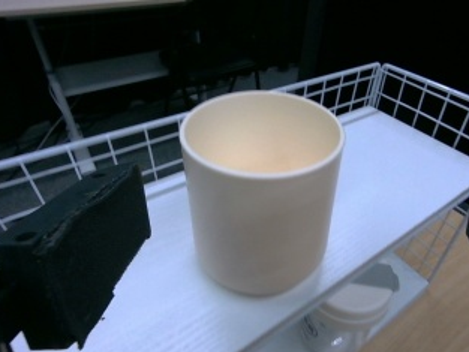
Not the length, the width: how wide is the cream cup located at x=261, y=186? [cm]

7.2

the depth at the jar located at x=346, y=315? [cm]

26.5

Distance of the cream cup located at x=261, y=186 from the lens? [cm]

13.4

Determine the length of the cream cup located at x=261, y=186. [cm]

11.6

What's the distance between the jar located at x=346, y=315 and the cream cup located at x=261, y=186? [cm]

18.0

